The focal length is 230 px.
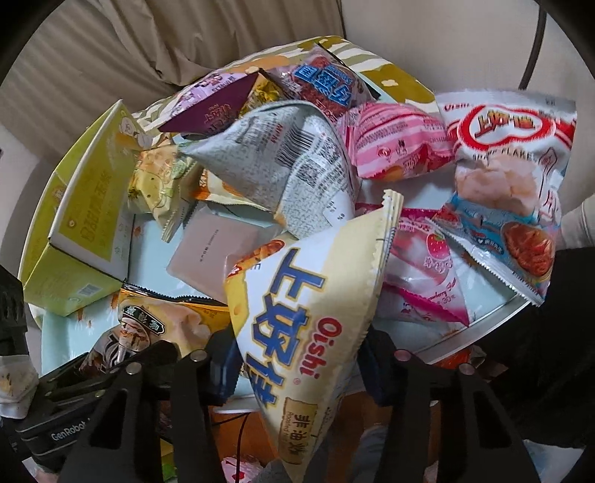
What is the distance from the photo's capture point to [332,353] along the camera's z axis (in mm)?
67

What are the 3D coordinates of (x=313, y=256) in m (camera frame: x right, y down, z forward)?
(0.005, 0.002, 0.076)

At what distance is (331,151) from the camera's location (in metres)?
0.108

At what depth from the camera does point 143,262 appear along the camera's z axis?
0.724ft

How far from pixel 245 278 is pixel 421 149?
0.150 meters

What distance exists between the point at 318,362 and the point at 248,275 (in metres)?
0.043

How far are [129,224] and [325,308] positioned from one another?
0.299m

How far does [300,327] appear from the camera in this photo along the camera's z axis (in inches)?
2.80

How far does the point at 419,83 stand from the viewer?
0.469 metres

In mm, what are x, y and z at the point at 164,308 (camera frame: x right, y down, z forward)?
(-80, 34, 116)

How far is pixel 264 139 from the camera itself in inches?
4.10

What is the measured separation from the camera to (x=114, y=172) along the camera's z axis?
0.716 ft

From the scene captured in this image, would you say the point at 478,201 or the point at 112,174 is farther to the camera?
the point at 112,174

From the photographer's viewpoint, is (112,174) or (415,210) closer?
(415,210)

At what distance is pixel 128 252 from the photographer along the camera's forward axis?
0.230 m

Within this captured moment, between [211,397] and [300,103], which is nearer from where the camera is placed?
[211,397]

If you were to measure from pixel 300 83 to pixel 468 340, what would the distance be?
0.839 feet
